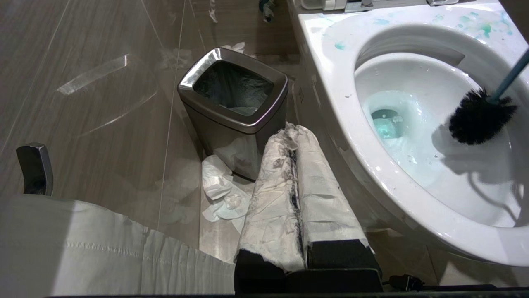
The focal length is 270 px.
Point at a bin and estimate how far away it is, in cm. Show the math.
Position in the image: (232, 89)
Endpoints: (205, 152), (256, 59)
Size in the image = sqrt((256 - 205)**2 + (152 - 59)**2) = 106 px
Physical size ~ 29.2 cm
Distance from the camera = focal length * physical size / size in the image = 270 * 29.2 / 106 = 74.4 cm
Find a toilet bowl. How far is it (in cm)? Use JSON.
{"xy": [395, 61], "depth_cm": 55.0}
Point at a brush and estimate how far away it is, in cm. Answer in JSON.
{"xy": [484, 113], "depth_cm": 48.3}
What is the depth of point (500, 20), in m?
0.509
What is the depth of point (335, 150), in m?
0.441
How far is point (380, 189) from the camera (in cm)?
35.8
